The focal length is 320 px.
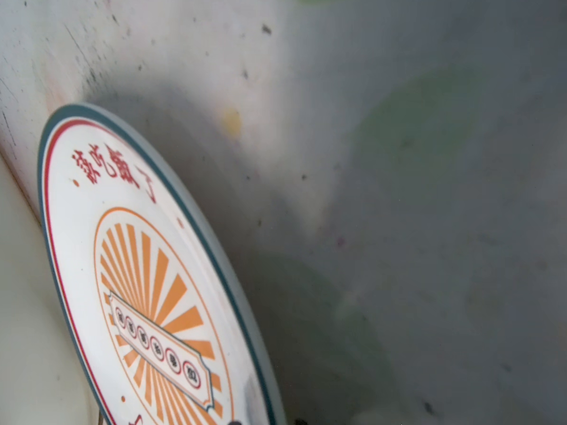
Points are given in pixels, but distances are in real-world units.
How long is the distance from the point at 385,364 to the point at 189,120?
7.9 cm

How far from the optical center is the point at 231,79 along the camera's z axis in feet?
0.269

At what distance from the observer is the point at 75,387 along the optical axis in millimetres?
199

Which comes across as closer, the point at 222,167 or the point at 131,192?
the point at 222,167

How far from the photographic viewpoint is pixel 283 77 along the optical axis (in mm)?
73

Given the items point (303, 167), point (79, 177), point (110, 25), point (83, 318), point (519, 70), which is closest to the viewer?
point (519, 70)

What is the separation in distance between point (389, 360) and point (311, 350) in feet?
0.071

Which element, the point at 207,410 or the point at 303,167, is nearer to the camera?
the point at 303,167

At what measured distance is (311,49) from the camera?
0.068m

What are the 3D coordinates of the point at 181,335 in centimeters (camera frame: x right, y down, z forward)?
(-4.0, 4.6, 11.9)

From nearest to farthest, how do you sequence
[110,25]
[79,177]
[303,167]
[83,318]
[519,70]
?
[519,70] → [303,167] → [110,25] → [79,177] → [83,318]

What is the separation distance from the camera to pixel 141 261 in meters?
0.127

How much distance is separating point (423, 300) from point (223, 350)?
63mm

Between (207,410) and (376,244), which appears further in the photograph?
(207,410)

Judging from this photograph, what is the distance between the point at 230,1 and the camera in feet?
0.255

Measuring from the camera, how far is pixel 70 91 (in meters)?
0.150

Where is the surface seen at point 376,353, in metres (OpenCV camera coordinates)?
(0.021, 0.030, 0.071)

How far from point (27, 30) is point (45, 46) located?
0.074ft

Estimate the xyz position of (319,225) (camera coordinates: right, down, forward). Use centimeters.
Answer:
(0.8, 0.3, 7.4)

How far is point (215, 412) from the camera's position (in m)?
0.110

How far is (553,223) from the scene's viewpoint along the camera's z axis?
0.049m

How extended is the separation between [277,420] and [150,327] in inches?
3.60
